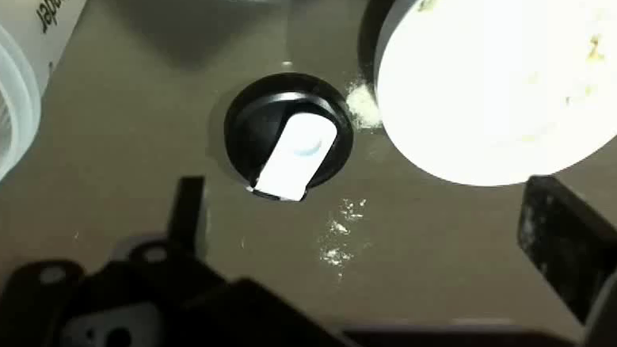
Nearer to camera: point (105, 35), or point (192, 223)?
Point (192, 223).
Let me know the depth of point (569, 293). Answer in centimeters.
About 14.5 centimeters.
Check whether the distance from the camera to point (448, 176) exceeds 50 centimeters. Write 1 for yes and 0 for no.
0
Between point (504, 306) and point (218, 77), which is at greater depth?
Point (504, 306).
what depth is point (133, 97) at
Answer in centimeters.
About 41.2 centimeters.
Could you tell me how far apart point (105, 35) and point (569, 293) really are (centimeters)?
About 33.1 centimeters.
